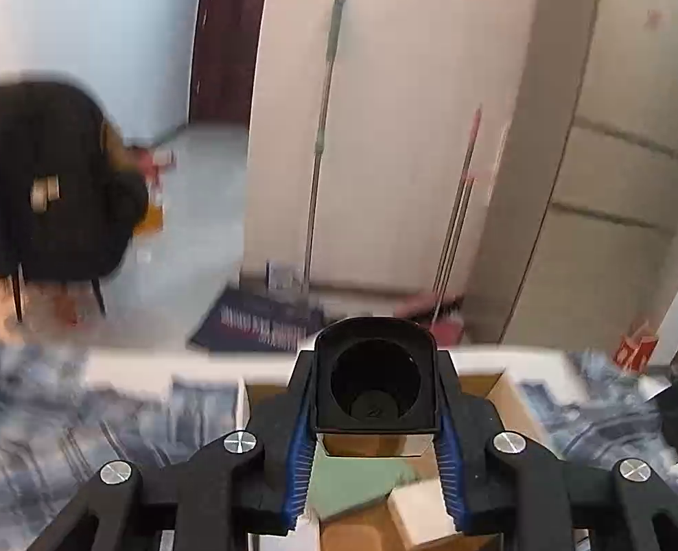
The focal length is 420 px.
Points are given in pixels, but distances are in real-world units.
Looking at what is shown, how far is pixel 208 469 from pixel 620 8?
4.040 feet

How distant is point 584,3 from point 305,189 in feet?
3.764

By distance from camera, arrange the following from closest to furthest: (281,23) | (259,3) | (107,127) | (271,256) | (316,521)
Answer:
(316,521) < (107,127) < (281,23) < (271,256) < (259,3)

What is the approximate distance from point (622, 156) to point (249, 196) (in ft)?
4.247

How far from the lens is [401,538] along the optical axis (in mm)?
259

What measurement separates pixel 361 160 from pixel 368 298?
1.952 ft

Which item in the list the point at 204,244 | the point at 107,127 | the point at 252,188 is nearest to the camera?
the point at 107,127

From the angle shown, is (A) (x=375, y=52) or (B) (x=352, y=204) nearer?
(A) (x=375, y=52)

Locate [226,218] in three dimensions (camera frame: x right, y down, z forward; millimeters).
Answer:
(-648, -319, 2340)

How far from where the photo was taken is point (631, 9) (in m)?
0.734

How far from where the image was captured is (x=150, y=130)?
10.262 ft

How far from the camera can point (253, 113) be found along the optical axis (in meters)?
1.408

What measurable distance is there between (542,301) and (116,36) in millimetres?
2873

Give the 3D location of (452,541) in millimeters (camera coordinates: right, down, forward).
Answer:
(79, 198, 258)

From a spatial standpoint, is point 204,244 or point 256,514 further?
point 204,244

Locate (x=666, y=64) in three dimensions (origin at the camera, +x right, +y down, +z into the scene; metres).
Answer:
(0.895, -0.577, 0.789)

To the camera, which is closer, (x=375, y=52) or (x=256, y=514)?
(x=256, y=514)

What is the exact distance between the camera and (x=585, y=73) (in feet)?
2.805

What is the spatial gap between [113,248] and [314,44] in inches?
37.56

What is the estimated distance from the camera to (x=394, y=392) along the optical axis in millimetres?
109

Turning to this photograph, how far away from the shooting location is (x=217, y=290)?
174.6 cm

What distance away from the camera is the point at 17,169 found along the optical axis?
0.960 m

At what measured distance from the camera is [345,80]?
1344 mm
